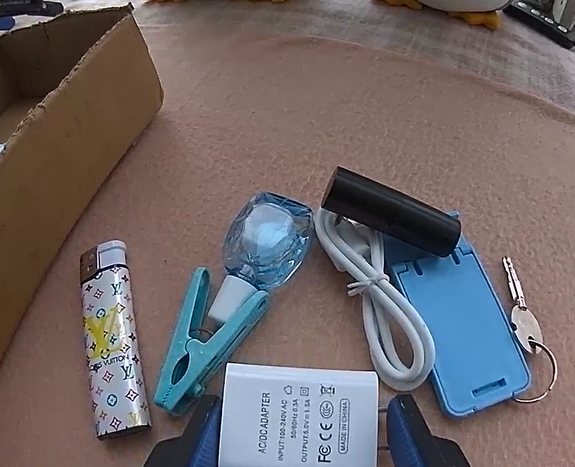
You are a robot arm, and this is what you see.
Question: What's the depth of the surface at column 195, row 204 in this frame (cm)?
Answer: 18.2

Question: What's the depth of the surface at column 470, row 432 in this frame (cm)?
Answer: 11.8

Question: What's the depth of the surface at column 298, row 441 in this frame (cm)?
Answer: 10.1

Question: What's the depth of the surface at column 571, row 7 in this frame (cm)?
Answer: 25.1

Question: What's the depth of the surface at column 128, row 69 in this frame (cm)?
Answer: 17.8

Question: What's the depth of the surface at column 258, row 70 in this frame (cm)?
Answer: 23.5

